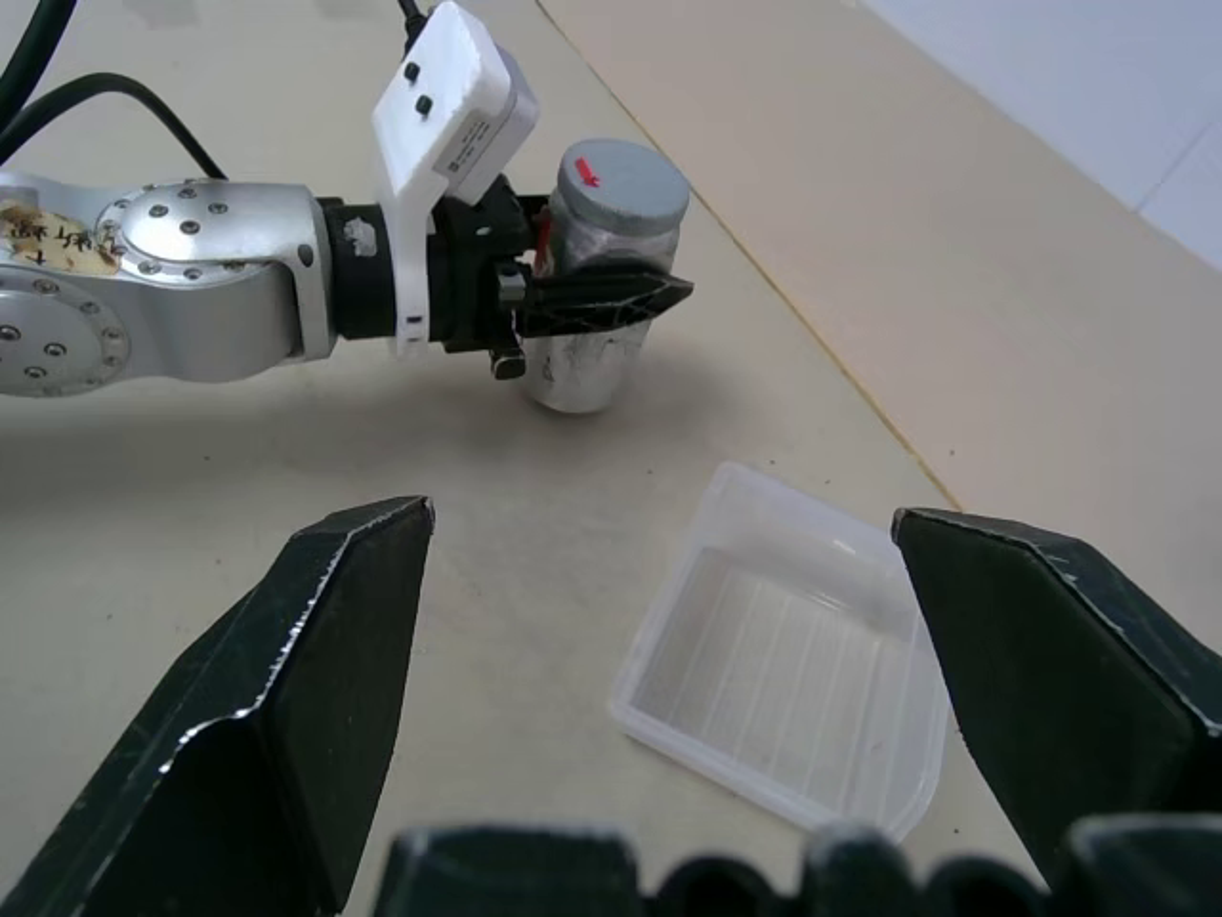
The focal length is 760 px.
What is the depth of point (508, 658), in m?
0.266
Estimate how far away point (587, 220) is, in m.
0.275
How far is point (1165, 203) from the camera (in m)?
0.569
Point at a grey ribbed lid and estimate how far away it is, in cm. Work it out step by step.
Pixel: (621, 186)
Endpoints: (561, 172), (688, 204)
Apparent span = √((688 − 561)² + (204 − 172)²) = 131 px
Physical span ≈ 5.0 cm
Distance = focal length × physical span / apparent span = 760 × 5.0 / 131 = 29.0 cm
